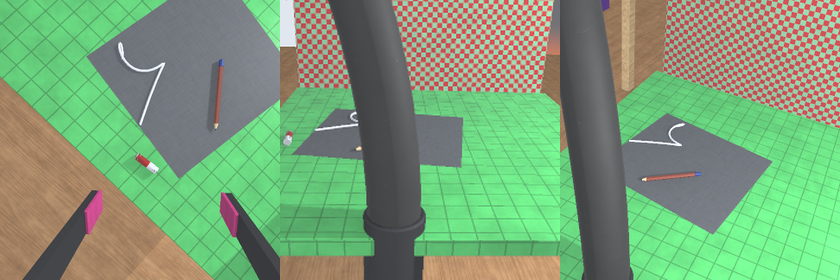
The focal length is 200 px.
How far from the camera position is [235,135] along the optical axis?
38.7 centimetres

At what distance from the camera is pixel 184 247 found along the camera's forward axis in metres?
0.382

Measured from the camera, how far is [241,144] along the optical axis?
1.267ft

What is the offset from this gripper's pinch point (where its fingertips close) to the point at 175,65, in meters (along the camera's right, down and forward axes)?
(0.061, -0.181, 0.286)

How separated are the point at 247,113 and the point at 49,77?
0.396m

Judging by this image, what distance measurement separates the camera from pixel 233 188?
0.384m

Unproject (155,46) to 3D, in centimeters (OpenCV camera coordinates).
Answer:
(3.3, -18.7, 39.4)

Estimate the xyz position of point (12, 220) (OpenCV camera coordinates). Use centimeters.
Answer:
(-59.6, 37.9, 99.1)

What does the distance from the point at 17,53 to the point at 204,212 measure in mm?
473

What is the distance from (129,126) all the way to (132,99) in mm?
55

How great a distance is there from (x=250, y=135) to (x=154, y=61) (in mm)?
246

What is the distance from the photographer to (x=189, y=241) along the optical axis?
0.382 meters

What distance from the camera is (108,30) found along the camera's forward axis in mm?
397

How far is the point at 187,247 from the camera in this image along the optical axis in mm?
382

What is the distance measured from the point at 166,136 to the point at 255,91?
0.206 metres

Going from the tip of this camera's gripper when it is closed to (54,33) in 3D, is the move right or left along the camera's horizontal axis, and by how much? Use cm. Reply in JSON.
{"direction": "left", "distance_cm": 17.4}

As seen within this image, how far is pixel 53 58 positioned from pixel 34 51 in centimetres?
3.7

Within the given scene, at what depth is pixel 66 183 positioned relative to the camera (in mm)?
992

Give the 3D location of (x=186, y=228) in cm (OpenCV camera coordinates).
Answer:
(9.2, 17.4, 38.3)

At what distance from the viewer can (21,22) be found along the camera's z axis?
0.400 m
